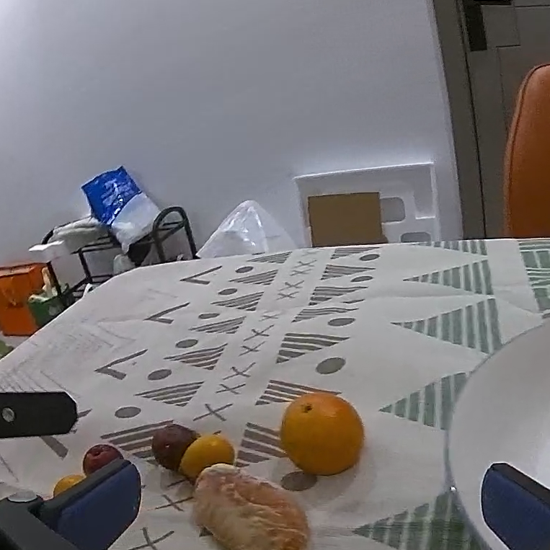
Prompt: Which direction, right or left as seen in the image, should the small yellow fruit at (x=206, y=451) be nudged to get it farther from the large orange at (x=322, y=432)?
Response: Left

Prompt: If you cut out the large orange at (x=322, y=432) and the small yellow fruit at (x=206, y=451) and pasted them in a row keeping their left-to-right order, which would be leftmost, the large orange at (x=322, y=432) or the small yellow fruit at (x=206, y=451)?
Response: The small yellow fruit

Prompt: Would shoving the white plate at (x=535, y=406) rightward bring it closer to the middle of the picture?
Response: No

